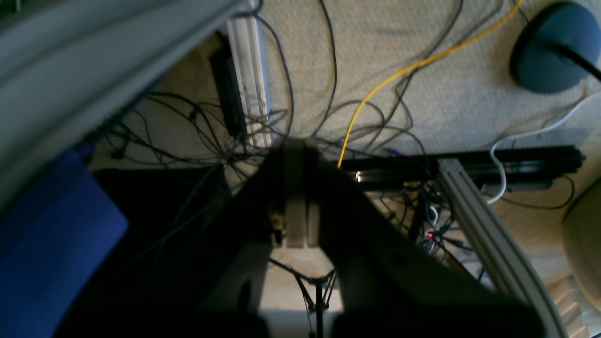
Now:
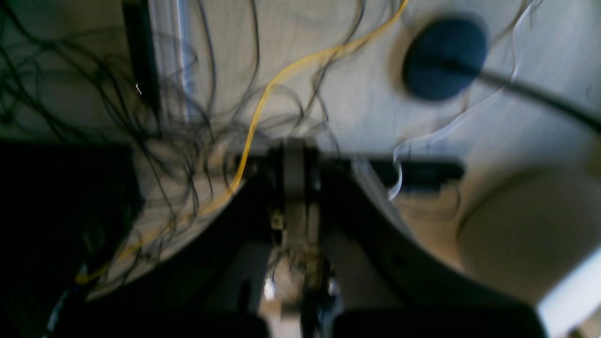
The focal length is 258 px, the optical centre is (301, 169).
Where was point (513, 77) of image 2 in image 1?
out of view
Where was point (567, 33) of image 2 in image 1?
out of view
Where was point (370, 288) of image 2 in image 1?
on the gripper
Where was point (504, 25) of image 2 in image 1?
out of view
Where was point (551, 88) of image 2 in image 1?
out of view
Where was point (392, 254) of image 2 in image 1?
on the gripper
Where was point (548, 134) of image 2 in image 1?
out of view
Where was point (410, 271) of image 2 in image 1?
on the gripper
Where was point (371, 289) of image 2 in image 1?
on the gripper
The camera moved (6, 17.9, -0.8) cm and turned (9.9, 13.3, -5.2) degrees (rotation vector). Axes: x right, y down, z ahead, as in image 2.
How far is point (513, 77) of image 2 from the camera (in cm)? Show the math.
Same point in image 1: out of view, so can't triangulate
Depth ≈ 31.2 cm
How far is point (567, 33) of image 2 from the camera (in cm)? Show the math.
Same point in image 1: out of view, so can't triangulate
Depth ≈ 29.1 cm
